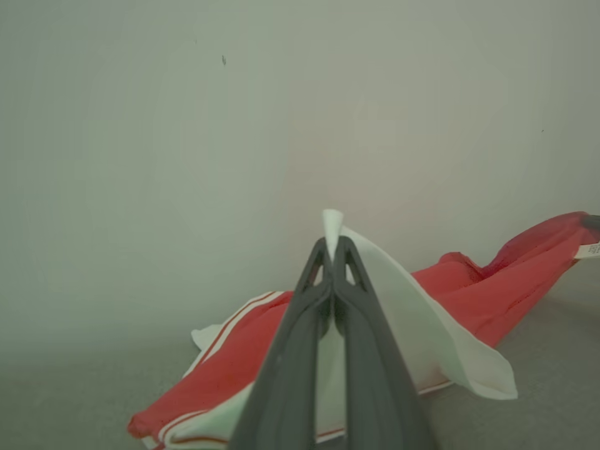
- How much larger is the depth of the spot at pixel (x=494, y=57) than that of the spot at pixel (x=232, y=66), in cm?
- Around 10.4 cm deeper.
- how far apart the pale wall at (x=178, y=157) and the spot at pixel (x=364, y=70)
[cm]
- Roughly 25.4 cm.
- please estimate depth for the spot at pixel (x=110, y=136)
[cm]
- The depth is 32.5 cm.
